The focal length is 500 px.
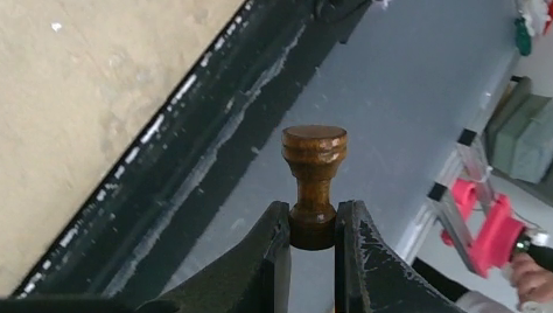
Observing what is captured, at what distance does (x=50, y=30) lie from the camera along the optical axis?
0.33 metres

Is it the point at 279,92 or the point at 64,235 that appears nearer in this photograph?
the point at 64,235

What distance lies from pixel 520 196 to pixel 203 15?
7.316 ft

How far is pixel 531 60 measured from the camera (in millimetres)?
2624

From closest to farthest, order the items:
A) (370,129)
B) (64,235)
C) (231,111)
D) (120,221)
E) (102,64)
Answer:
(102,64) < (64,235) < (120,221) < (231,111) < (370,129)

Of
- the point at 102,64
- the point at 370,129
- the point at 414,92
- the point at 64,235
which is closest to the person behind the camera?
the point at 102,64

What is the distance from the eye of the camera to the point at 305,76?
0.50 m

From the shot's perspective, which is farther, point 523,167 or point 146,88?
point 523,167

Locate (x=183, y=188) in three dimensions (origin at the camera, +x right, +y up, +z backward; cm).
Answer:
(-7.6, -2.6, -44.0)

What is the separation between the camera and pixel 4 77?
0.32 m

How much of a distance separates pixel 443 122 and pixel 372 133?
207mm

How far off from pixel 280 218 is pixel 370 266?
0.121 feet

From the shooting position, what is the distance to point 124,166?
397 mm

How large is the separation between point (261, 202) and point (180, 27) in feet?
0.66

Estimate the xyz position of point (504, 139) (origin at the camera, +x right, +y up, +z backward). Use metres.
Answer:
(1.004, 0.072, -2.093)

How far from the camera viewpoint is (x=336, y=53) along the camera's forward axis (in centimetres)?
52.1

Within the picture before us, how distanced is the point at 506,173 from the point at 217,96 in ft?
6.77

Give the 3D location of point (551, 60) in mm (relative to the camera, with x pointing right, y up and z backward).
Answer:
(1526, 532, -2577)

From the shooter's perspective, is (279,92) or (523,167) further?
(523,167)

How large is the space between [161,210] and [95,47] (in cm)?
14.5

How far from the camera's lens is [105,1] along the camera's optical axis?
34.3 cm

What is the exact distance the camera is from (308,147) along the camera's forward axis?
0.13 meters

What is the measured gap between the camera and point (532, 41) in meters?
0.88
